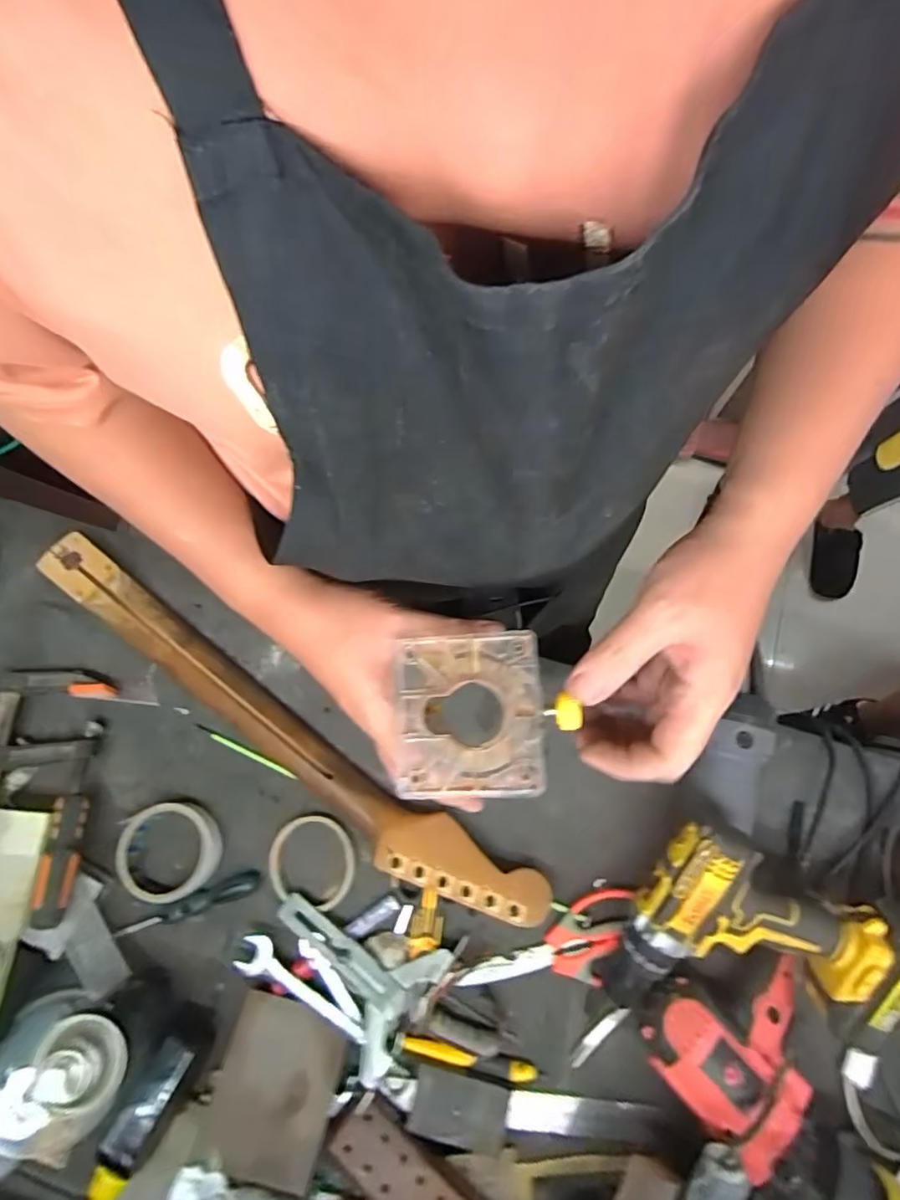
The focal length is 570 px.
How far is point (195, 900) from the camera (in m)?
0.543
